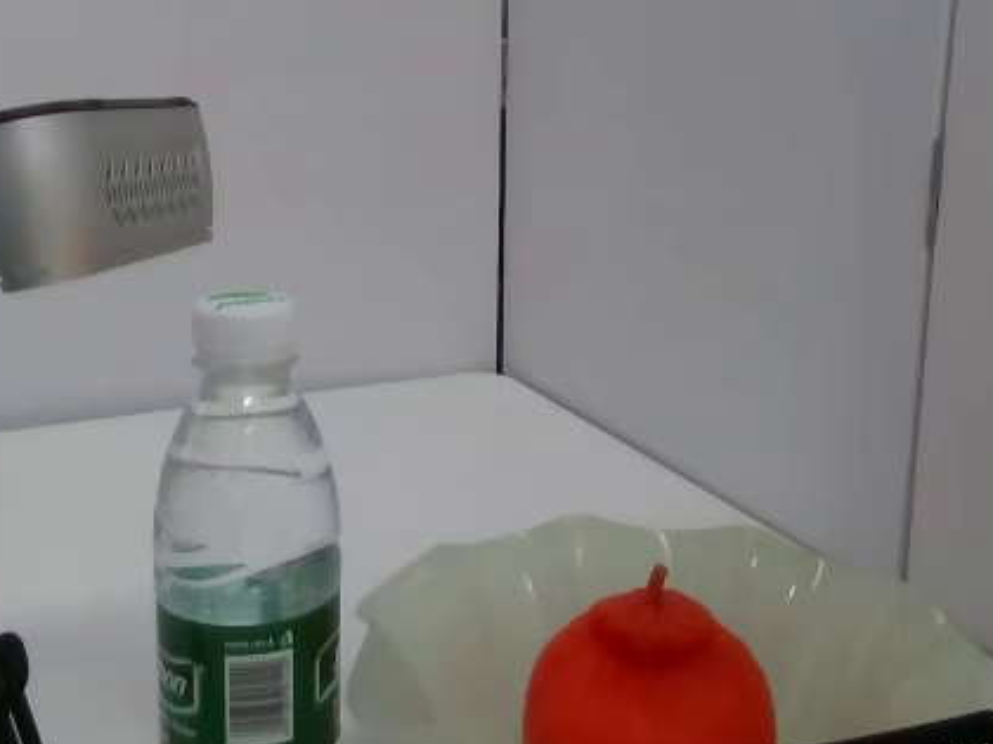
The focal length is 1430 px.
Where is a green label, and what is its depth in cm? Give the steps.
Location: (258, 695)
Edge pixels: (159, 693), (338, 686)
Span in the image = √((338 − 159)² + (693 − 686)²) = 179 px
Real span ≈ 5.6 cm
Distance from the camera = focal length × real span / span in the image = 1430 × 5.6 / 179 = 44.7 cm
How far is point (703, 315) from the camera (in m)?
0.769
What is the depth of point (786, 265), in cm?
70.2
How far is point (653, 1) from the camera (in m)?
0.781
